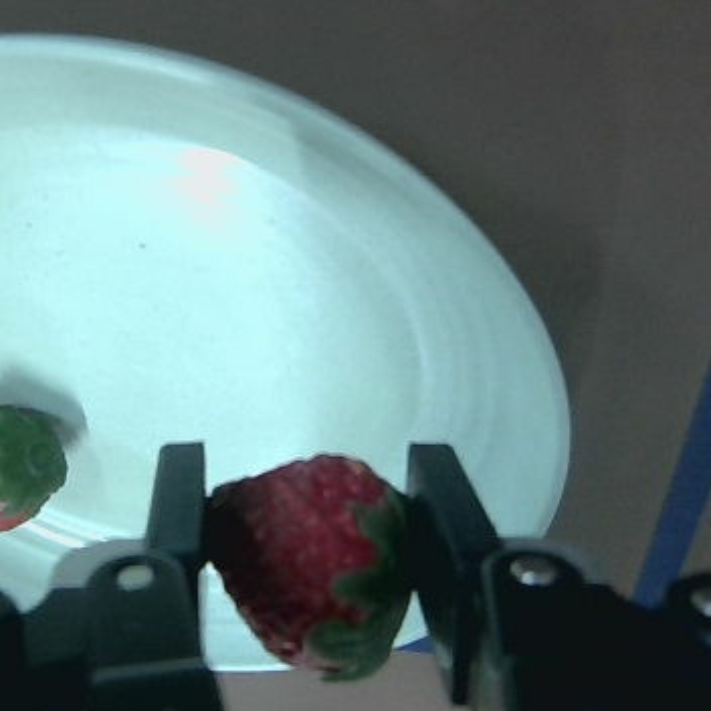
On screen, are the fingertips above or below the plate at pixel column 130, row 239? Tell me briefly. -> In the image, the fingertips are below the plate at pixel column 130, row 239.
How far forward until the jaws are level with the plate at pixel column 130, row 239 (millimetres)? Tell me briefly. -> The plate at pixel column 130, row 239: 52 millimeters.
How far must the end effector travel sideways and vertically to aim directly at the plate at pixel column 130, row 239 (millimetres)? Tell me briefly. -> Translate 37 millimeters left and 34 millimeters up.
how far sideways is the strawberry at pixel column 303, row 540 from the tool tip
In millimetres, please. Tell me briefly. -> Approximately 2 millimeters left.
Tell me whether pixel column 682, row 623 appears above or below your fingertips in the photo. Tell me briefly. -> Pixel column 682, row 623 appears below the fingertips in the photo.
